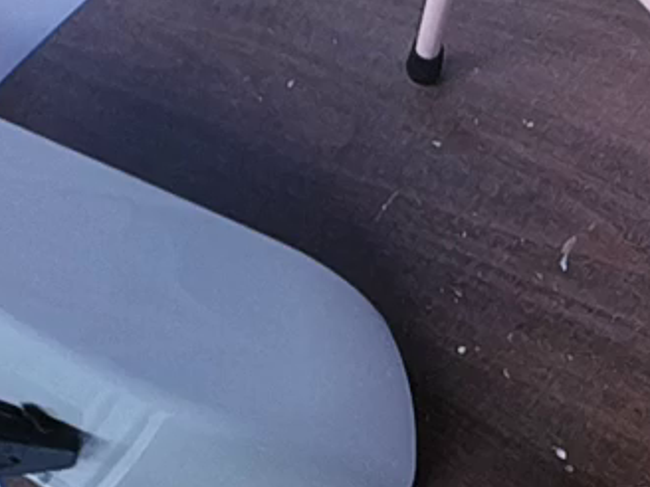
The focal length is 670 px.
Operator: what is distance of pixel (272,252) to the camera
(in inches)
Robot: Approximately 8.5 in.
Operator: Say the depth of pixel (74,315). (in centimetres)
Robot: Approximately 14.0 cm.
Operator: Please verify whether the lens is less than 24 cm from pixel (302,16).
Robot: Nope.
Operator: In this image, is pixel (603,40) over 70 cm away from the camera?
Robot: Nope.
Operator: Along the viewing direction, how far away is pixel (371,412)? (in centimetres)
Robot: Approximately 21.5 cm.
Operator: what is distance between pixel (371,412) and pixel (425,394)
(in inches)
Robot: Approximately 2.2 in.
